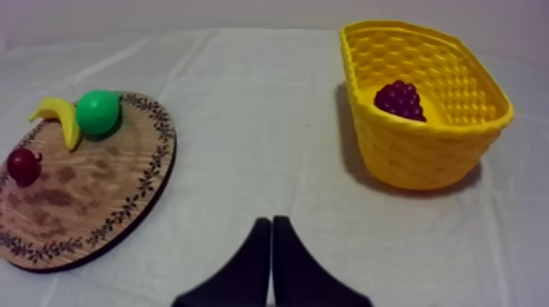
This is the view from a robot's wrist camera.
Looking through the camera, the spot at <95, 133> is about 14.4 inches away.
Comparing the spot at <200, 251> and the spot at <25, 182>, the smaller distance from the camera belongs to the spot at <200, 251>.
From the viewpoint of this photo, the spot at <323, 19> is 22.3 inches away.
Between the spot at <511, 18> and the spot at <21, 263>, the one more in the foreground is the spot at <21, 263>.
